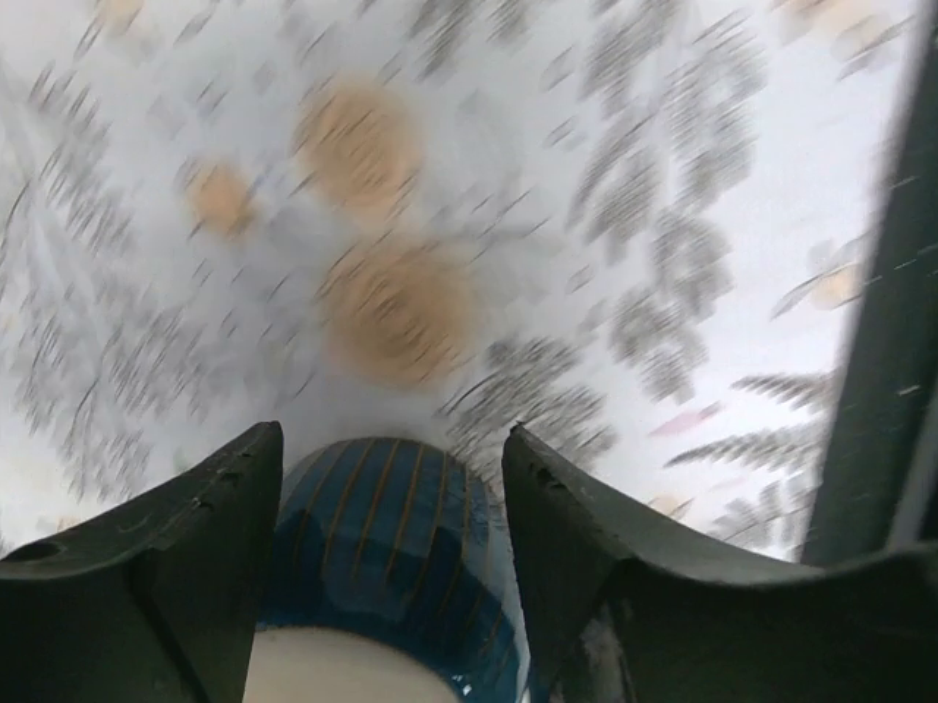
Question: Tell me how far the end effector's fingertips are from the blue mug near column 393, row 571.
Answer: 32 mm in a straight line.

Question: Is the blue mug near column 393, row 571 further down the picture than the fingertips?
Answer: Yes.

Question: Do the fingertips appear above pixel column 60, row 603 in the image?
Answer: Yes.

